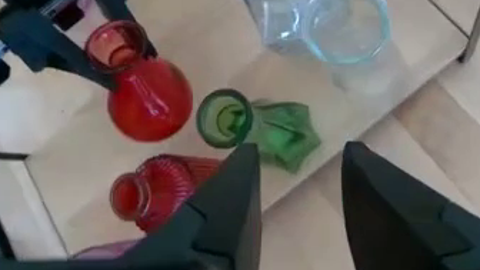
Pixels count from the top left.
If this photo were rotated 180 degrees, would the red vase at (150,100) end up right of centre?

yes

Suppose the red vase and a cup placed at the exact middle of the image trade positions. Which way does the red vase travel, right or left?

right

